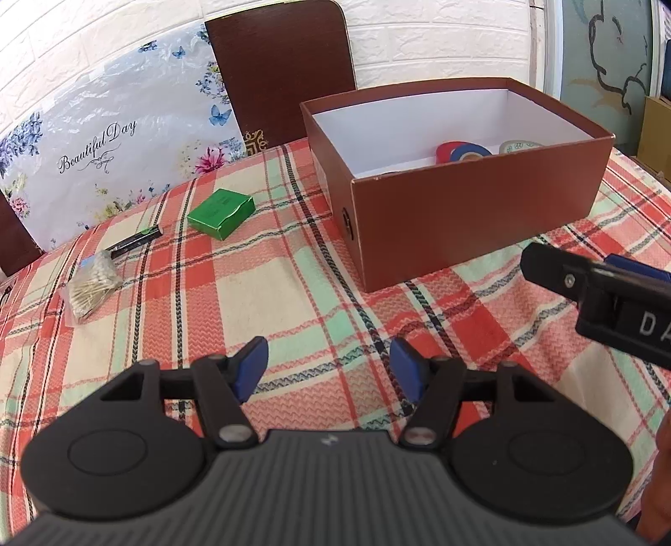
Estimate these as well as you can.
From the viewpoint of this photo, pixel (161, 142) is 39.3 centimeters away.
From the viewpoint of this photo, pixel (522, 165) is 17.0 centimeters away.
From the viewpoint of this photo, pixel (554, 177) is 18.6 centimeters away.
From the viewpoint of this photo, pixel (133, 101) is 33.8 centimeters away.
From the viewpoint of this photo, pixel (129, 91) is 32.7 centimeters away.
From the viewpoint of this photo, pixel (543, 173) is 18.1 centimeters away.
